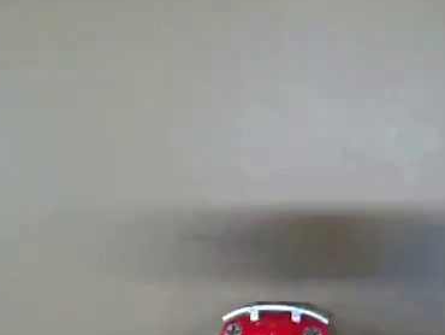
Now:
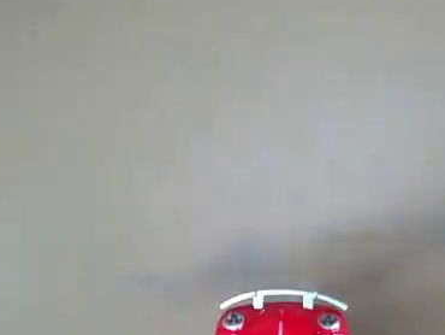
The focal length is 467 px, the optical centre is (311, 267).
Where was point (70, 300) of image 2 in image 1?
[112, 247]
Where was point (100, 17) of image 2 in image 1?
out of view
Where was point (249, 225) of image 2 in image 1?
out of view
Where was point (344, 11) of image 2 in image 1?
out of view
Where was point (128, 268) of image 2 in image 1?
[237, 221]
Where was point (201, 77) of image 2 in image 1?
out of view
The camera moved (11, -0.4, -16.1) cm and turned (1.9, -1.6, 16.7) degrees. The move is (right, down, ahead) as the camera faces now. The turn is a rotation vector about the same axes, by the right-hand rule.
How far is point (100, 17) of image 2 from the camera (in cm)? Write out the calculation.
Match in image 1: out of view, so can't triangulate
Depth ≈ 32.5 cm
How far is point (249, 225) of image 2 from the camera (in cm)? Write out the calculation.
Match in image 1: out of view, so can't triangulate
Depth ≈ 33.9 cm
